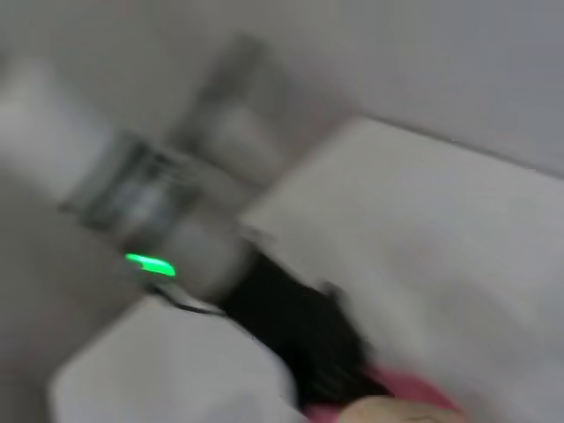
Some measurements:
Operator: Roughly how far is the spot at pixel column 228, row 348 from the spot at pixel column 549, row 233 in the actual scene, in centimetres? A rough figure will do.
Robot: 34
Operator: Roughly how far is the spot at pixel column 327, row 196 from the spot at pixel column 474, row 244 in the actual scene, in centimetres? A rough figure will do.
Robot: 22
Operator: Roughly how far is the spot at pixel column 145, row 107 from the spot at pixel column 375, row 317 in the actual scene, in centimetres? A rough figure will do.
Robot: 73
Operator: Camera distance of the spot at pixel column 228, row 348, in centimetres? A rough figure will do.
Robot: 59
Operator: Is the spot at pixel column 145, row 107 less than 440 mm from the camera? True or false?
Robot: False
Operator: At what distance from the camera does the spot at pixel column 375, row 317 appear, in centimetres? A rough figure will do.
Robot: 51
